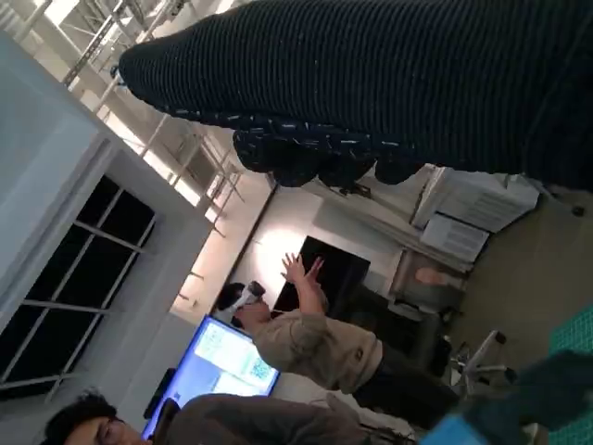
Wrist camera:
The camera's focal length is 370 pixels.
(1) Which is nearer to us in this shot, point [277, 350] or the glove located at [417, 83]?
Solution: glove located at [417, 83]
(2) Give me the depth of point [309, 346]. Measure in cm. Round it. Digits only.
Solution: 124
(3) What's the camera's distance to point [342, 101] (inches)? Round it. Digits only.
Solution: 3
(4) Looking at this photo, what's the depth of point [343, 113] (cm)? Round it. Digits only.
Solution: 7
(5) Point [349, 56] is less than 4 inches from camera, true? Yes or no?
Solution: Yes
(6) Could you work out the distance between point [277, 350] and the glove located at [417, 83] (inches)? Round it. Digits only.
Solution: 50
